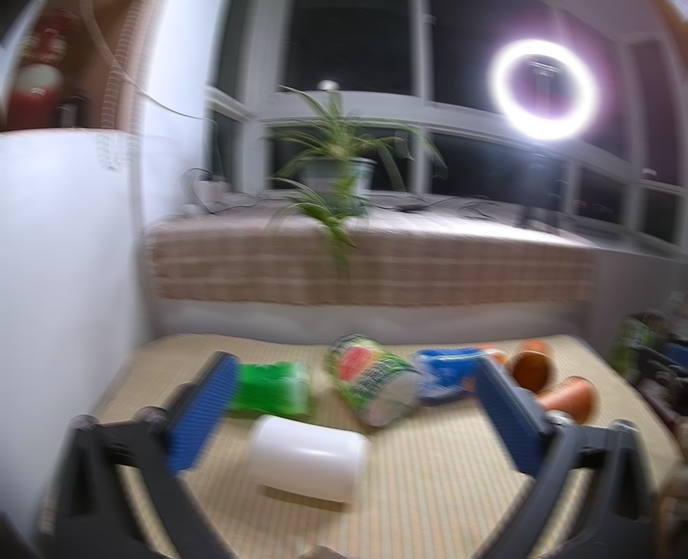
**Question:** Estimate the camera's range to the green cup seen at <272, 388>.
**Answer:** 29.1 cm

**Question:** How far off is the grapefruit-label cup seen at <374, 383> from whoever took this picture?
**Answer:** 27.1 cm

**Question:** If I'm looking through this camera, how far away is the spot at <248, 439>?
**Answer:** 27.1 cm

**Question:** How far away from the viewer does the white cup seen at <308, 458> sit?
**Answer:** 19.3 cm

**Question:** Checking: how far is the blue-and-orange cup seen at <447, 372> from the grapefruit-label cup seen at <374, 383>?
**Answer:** 10.5 cm

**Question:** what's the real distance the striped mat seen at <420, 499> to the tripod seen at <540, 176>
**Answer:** 64.4 cm

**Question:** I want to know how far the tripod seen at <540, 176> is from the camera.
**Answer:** 48.8 cm

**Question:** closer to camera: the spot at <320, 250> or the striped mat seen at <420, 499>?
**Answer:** the striped mat seen at <420, 499>

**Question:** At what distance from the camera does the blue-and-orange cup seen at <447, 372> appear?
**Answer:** 31.5 cm

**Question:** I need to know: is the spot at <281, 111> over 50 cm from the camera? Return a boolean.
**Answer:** true

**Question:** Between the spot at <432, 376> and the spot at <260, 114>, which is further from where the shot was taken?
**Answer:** the spot at <260, 114>

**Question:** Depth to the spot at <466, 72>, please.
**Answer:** 93.7 cm

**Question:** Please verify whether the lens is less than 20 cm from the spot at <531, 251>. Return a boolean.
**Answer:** false

